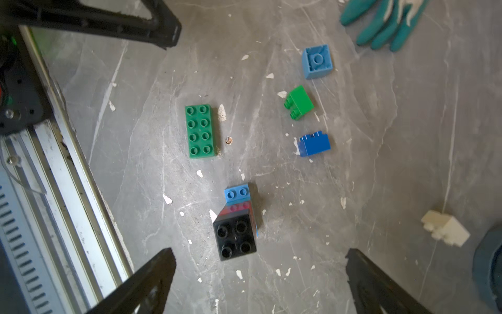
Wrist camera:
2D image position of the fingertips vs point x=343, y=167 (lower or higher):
lower
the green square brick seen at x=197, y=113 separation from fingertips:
183mm
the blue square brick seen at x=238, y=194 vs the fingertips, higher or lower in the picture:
higher
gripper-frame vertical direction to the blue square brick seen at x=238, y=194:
down
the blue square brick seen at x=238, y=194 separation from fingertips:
136mm
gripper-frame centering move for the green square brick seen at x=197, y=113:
left 77mm / up 34mm
